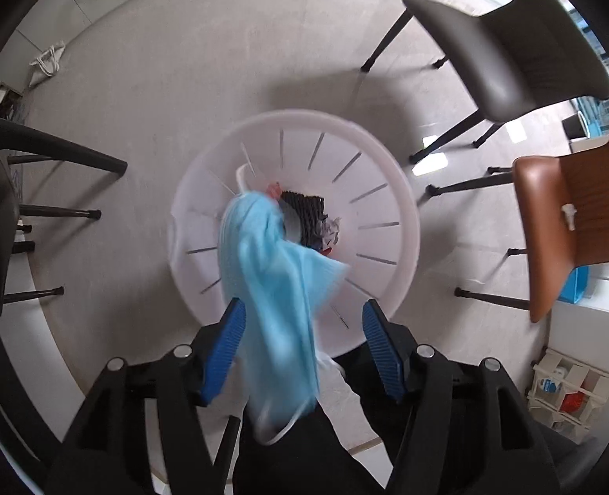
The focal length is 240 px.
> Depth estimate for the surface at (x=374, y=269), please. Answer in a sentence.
The photo places the surface at (x=374, y=269) at a depth of 0.292 m.
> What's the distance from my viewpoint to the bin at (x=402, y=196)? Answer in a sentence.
From the lens, the bin at (x=402, y=196) is about 0.236 m away.
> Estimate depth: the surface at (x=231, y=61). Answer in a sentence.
In camera coordinates, the surface at (x=231, y=61) has a depth of 0.681 m.
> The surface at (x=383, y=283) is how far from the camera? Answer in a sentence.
Along the camera's viewing axis, the surface at (x=383, y=283) is 0.262 m out.
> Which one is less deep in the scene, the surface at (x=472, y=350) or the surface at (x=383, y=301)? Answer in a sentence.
Looking at the surface at (x=472, y=350) and the surface at (x=383, y=301), what sits nearer the lens is the surface at (x=383, y=301).
